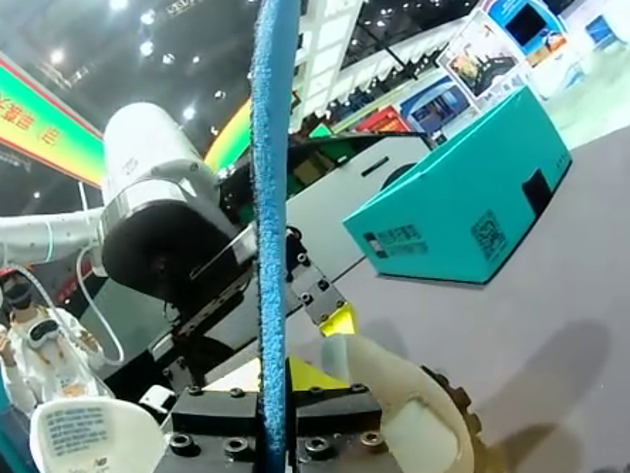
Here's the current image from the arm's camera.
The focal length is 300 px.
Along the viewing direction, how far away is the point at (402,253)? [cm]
About 45.6 centimeters
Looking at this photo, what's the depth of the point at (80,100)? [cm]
About 420.8 centimeters
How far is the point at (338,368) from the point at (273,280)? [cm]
About 5.3 centimeters
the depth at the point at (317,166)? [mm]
About 2751 millimeters
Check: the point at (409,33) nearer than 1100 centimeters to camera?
Yep
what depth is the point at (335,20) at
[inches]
About 247.4 inches
